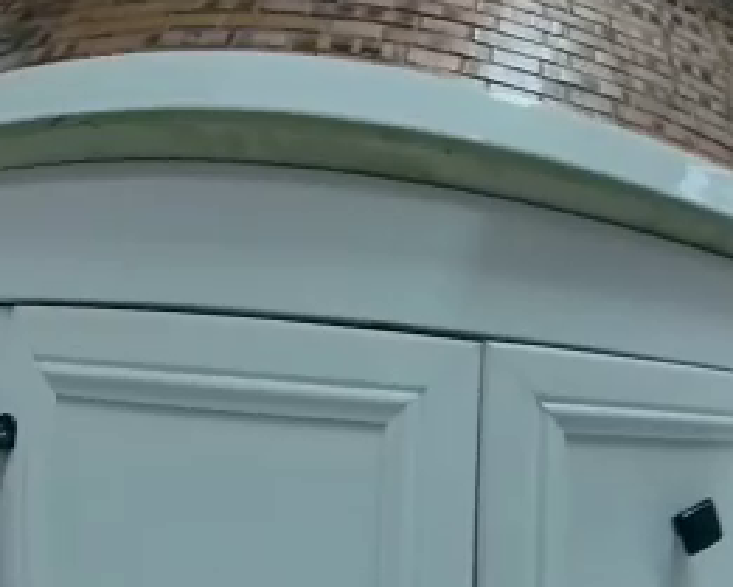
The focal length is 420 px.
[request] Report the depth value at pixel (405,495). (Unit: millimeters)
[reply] 201
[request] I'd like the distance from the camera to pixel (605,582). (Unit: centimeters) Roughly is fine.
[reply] 17
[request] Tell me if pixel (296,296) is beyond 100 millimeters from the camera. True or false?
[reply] True.
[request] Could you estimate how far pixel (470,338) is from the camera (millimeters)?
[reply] 233
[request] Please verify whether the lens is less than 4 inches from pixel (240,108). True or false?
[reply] False.
